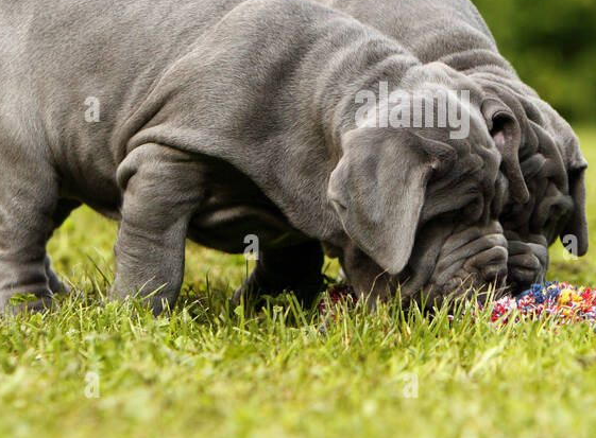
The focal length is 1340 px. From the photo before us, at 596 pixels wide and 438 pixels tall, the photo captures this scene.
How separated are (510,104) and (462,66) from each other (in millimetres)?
453

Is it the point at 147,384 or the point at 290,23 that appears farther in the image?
the point at 290,23

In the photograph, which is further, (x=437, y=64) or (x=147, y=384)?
(x=437, y=64)

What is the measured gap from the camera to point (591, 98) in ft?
55.3

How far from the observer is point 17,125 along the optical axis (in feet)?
13.5

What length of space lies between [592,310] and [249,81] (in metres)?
1.23

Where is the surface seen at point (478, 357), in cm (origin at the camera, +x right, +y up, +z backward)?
(48, -37, -352)

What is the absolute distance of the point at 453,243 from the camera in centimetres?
390

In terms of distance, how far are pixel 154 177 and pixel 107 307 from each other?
41 cm

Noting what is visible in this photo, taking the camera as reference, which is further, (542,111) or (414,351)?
(542,111)

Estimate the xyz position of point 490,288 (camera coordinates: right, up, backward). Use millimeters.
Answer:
(566, -207, -3922)

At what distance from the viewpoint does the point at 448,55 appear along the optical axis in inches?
181

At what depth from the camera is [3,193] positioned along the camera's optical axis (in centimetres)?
419

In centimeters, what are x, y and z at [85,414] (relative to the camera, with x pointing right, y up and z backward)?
(-48, -44, -312)

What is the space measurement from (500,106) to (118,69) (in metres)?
1.18

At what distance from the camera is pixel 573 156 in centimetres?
437

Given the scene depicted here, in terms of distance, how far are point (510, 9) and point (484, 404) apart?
45.7 ft

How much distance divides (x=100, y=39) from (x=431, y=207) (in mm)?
1188

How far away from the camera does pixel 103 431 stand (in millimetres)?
2976

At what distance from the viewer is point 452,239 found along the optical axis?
391cm

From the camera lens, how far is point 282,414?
3070 millimetres
